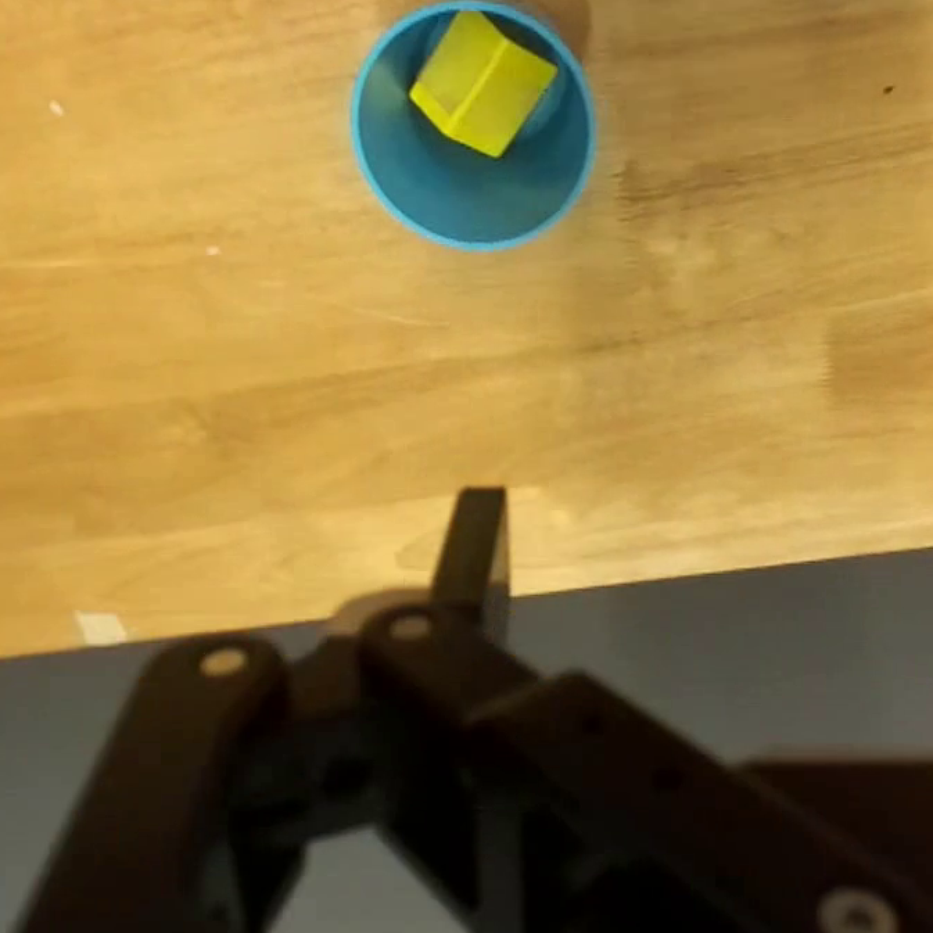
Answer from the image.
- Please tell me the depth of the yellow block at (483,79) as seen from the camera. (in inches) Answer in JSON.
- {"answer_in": 14}
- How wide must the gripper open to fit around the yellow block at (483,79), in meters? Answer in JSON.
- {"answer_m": 0.04}
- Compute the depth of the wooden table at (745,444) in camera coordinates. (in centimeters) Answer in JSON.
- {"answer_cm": 48}
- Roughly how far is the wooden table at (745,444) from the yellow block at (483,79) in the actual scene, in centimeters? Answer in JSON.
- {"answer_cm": 21}
